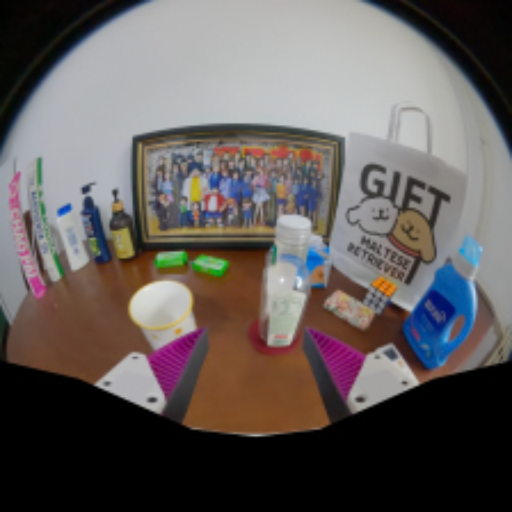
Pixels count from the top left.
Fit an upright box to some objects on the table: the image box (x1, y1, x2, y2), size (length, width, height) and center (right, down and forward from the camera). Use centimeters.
- white paper cup: [128, 281, 197, 350], [9.7, 9.3, 9.1], [-13.8, 10.4, 27.4] cm

